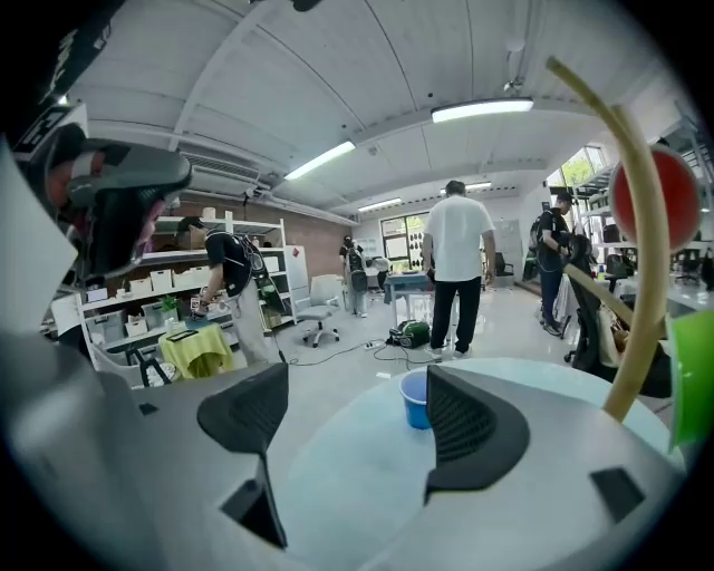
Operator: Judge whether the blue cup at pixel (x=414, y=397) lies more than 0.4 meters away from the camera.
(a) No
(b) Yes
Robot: a
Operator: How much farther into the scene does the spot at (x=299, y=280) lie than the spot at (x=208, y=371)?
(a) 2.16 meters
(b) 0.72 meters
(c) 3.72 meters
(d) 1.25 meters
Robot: a
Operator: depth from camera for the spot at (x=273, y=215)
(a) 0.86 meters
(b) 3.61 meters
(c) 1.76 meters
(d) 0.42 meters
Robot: b
